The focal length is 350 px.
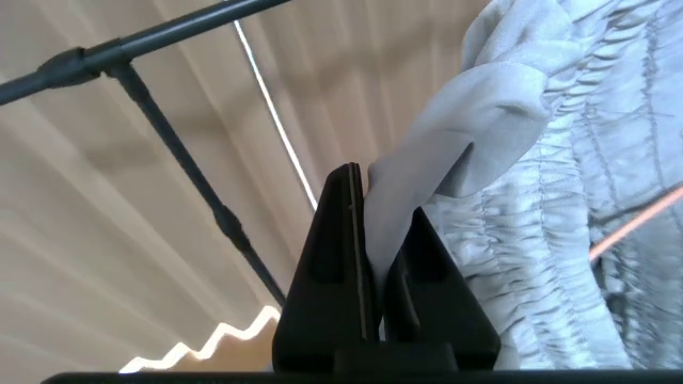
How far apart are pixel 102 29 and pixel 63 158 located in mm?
289

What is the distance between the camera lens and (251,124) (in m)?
0.78

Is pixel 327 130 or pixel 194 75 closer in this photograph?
pixel 194 75

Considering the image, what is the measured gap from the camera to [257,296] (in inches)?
47.98

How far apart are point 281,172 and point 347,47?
0.34m

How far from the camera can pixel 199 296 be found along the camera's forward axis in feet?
3.67

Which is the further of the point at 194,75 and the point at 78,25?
the point at 194,75

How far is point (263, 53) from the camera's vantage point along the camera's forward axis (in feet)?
2.22

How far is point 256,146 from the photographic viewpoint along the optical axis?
2.728ft

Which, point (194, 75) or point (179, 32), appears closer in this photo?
point (179, 32)

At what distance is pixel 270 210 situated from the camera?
1019 millimetres

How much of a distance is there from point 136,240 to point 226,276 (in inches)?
11.74

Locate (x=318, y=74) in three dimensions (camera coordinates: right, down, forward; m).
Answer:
(-0.042, -0.256, 0.760)

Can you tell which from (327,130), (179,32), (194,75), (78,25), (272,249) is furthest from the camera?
(272,249)

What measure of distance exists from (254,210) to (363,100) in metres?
0.43

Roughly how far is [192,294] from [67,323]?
0.35 m

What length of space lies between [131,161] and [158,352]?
83.8 cm

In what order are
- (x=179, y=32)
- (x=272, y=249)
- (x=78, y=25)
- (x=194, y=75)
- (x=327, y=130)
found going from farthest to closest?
1. (x=272, y=249)
2. (x=327, y=130)
3. (x=194, y=75)
4. (x=78, y=25)
5. (x=179, y=32)

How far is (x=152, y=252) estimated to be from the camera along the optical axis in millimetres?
942

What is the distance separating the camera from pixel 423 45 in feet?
2.57

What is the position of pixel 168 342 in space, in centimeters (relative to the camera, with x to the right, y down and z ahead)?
(-59.9, 53.6, 122.5)

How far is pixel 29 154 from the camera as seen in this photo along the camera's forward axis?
684 mm

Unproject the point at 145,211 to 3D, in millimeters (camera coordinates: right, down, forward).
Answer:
(-463, 48, 839)
